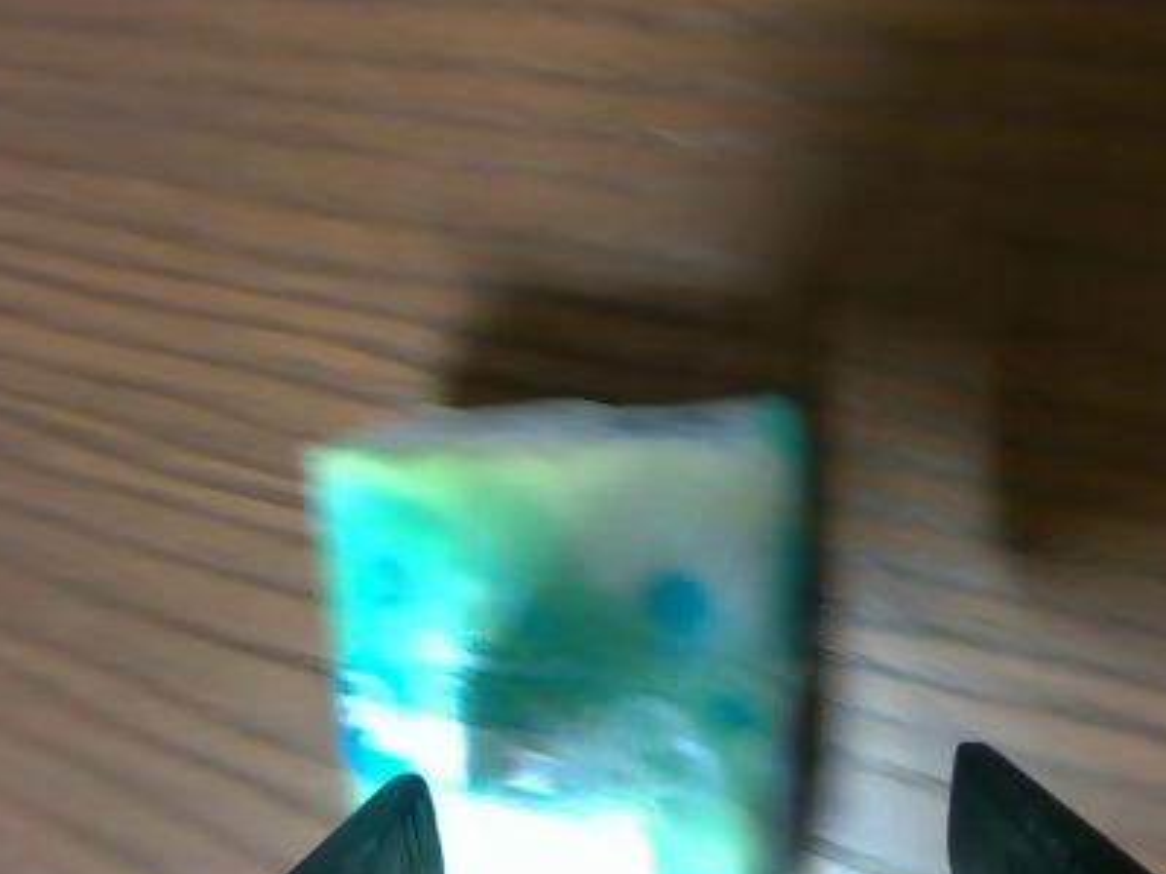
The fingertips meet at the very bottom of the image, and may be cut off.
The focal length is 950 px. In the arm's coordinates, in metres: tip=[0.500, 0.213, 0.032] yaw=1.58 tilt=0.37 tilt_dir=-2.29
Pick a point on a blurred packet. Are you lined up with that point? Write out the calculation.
Blurred packet: pixel (577, 676)
Going straight down, the gripper lands at: (688, 804)
Offset right in the picture ≈ -0.012 m
Offset up in the picture ≈ 0.013 m
Picture right, in the arm's axes = (cos(yaw), sin(yaw)) = (cos(1.58), sin(1.58)) = (-0.009, 1.000)
Picture up, in the arm's axes = (-sin(yaw), cos(yaw)) = (-1.000, -0.009)
Move = offset right · picture right + offset up · picture up = -0.012 · (-0.009, 1.000) + 0.013 · (-1.000, -0.009) = (-0.013, -0.012) m
New position = tip + move = (0.500, 0.213) + (-0.013, -0.012) = (0.487, 0.201) m
Length of the move = √((-0.013)² + (-0.012)²) = 0.018 m
Lined up (within 0.02 m)? 0.018 < 0.02, so yes
